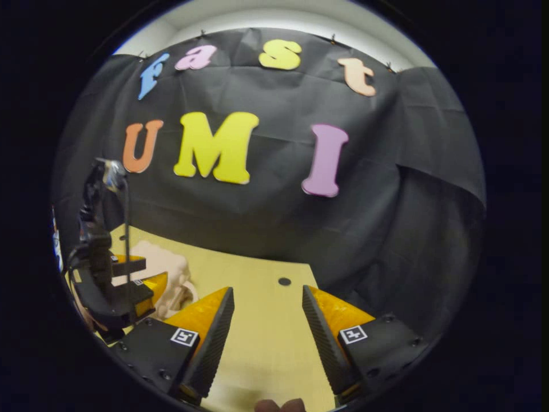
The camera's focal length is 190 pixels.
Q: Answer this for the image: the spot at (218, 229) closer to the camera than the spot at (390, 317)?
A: no
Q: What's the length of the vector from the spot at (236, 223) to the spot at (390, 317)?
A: approx. 729mm
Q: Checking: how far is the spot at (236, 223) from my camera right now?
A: approx. 759mm
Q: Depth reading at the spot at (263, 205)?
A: approx. 730mm
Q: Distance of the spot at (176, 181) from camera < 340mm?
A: no
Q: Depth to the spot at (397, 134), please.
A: approx. 725mm
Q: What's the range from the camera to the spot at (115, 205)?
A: approx. 805mm
